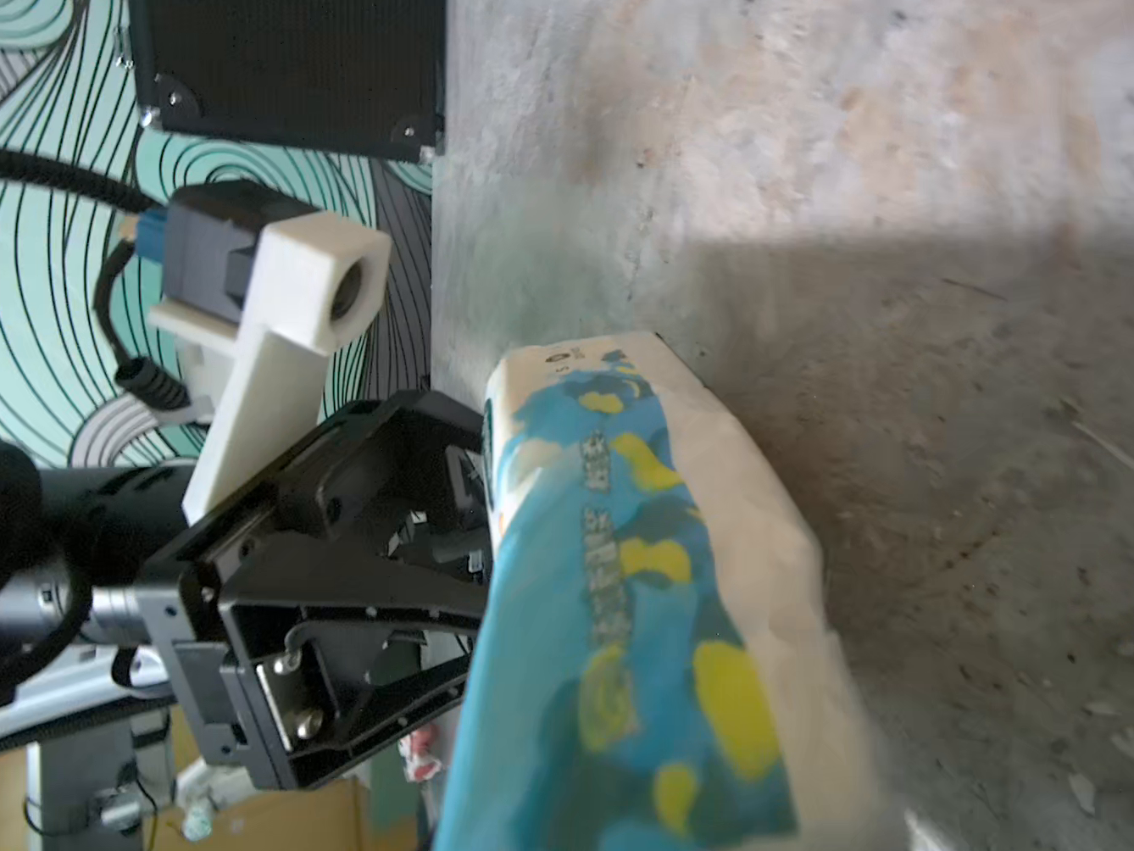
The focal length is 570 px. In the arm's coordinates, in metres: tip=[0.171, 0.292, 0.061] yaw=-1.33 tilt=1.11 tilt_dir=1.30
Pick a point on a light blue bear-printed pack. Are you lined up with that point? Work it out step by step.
Light blue bear-printed pack: pixel (743, 777)
Going straight down, the gripper lands at: (885, 598)
Gap right in the image: about 0.037 m, ignoring height (the point only appears left of the landing spot because of the viewpoint)
Gap up in the image: about 0.011 m, ignoring height (the point only appears below the landing spot because of the viewpoint)
Image right, in the arm's axes = (cos(yaw), sin(yaw)) = (cos(-1.33), sin(-1.33)) = (0.238, -0.971)
Image up, in the arm's axes = (-sin(yaw), cos(yaw)) = (0.971, 0.238)
Move = gap right * image right + gap up * image up = 0.037 * (0.238, -0.971) + 0.011 * (0.971, 0.238) = (0.019, -0.033) m
Goal = tip + move = (0.171, 0.292) + (0.019, -0.033) = (0.190, 0.259) m
Length of the move = sqrt(0.019^2 + (-0.033)^2) = 0.038 m
Lined up (within 0.02 m)? 0.038 >= 0.02, so no
